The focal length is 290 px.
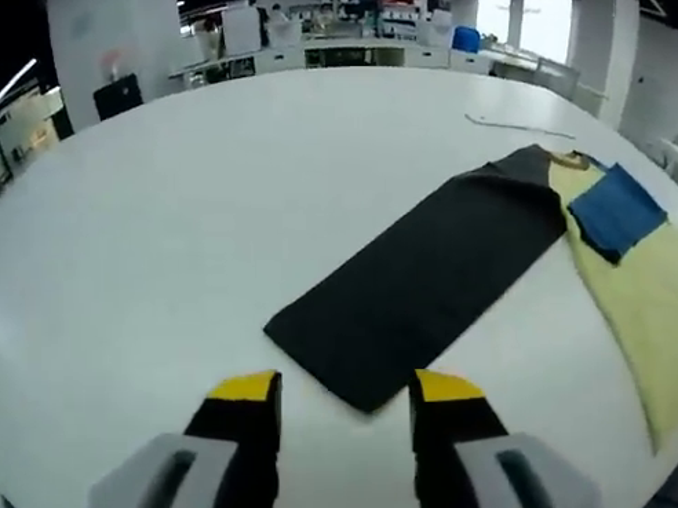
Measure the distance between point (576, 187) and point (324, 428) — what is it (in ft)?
1.364

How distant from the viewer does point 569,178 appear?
31.3 centimetres

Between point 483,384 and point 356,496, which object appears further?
point 483,384

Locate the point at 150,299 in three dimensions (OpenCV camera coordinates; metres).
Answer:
(-0.155, 0.037, 0.202)

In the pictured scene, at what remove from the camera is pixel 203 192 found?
31.3 cm

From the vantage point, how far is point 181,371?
0.526ft

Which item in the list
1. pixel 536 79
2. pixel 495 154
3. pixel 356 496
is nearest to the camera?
pixel 356 496

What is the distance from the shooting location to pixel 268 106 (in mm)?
546

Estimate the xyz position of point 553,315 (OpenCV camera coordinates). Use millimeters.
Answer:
(162, 47, 174)

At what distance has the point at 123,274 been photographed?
0.223 meters

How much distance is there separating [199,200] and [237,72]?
11.272 ft

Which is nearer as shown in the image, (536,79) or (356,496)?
(356,496)

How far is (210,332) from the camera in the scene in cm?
18.2

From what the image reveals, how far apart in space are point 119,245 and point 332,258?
0.237m

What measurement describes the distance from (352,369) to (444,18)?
107.97 inches

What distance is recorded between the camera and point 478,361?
0.159 m

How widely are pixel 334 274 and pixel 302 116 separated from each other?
37.4 cm

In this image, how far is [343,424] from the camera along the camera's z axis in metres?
0.139

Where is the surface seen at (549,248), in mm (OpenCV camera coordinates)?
(198, -5, 224)

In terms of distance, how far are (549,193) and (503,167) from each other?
0.287ft

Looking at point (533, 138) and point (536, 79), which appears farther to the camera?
point (536, 79)

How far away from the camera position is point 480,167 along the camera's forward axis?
13.01 inches

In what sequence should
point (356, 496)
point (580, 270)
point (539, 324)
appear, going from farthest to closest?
point (580, 270)
point (539, 324)
point (356, 496)
